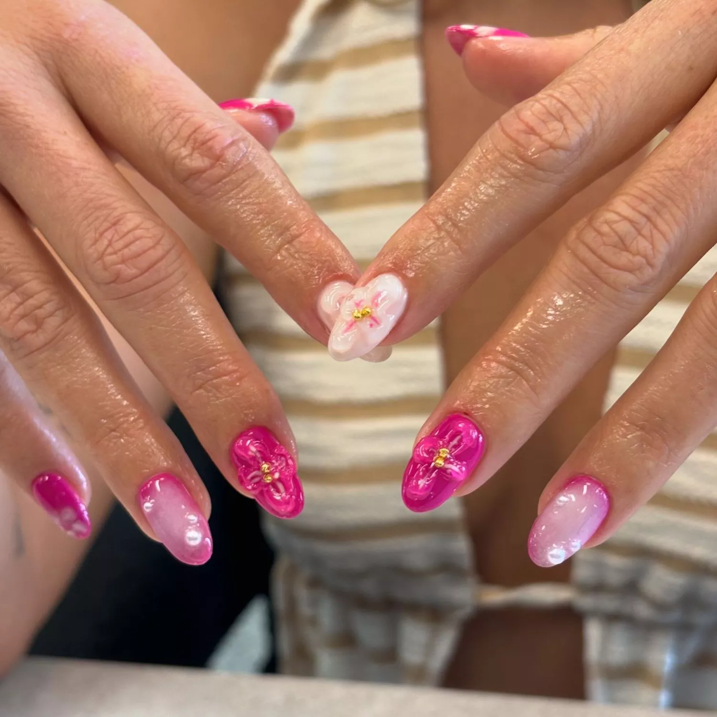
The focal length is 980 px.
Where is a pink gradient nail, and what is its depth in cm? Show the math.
Position in the image: (441, 463)
Edge pixels: (408, 507), (472, 421)
Size in pixels = √((472 − 408)² + (507 − 421)²) = 107 px
Physical size ≈ 1.8 cm
Depth = focal length × physical size / size in pixels = 980 × 1.8 / 107 = 16.5 cm
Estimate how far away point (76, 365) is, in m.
0.173
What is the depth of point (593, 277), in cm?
16.5
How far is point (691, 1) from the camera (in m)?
0.172
